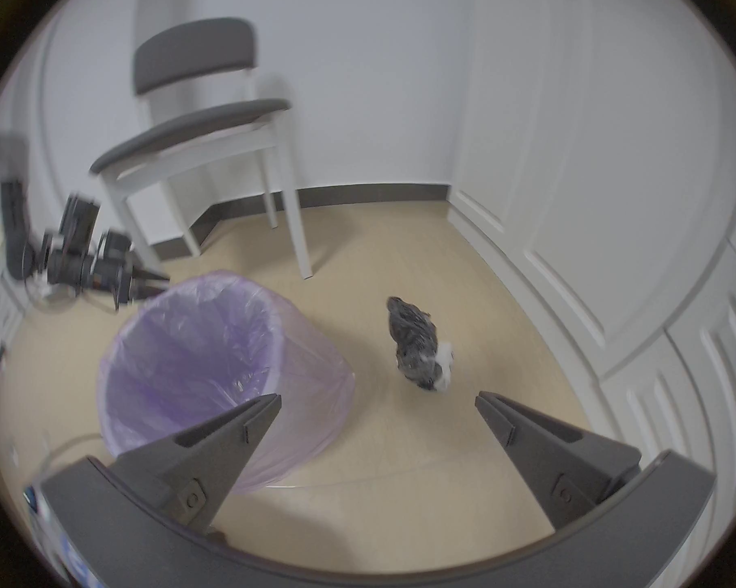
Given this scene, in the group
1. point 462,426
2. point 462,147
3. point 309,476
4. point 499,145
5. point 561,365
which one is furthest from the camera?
point 462,147

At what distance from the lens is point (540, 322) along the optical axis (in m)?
0.449

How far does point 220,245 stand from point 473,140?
997 millimetres

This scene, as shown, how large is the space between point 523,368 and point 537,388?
57 mm

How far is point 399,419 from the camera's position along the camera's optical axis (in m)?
0.336

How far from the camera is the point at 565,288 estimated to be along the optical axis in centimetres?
35.8

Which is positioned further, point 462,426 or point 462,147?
point 462,147

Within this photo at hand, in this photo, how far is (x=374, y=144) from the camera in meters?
0.778

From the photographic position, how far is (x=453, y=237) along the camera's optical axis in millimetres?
768

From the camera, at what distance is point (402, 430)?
0.322 metres

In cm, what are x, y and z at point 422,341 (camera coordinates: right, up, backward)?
(8.2, -7.2, -30.6)

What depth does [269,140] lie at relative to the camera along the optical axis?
0.323 meters

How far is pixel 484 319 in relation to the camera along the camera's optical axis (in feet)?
1.612

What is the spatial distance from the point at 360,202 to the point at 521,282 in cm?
76.7

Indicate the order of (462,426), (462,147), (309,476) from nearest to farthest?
(309,476)
(462,426)
(462,147)

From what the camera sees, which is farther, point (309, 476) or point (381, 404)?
point (381, 404)

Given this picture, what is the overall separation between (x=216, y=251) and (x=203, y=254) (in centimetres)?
6.1

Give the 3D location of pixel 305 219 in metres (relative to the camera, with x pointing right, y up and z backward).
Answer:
(-0.267, 0.314, -0.845)

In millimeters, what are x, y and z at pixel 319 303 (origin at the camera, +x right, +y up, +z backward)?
(-121, -25, -521)

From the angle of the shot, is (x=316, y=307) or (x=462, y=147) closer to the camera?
(x=316, y=307)

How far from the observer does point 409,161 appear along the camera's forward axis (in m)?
0.851

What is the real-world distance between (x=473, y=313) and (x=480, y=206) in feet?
1.244

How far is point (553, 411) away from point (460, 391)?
22.7 cm
